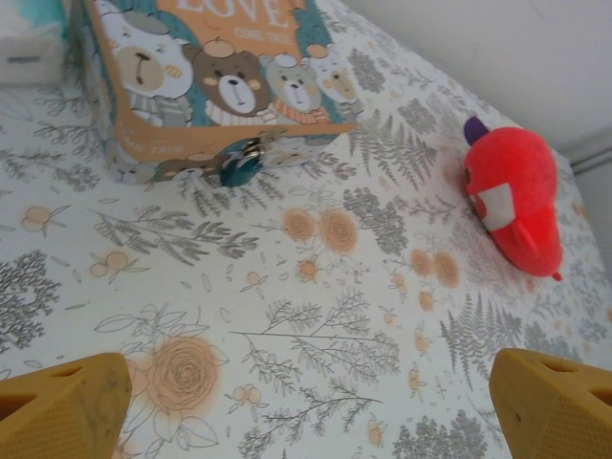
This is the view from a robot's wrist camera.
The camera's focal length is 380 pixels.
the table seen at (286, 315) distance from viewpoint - 11 inches.
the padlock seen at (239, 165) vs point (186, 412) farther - The padlock seen at (239, 165).
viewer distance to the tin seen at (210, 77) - 9 inches.
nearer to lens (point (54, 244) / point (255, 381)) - Point (54, 244).
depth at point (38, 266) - 8 inches.
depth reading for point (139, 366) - 8 inches.
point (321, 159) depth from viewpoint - 14 inches.
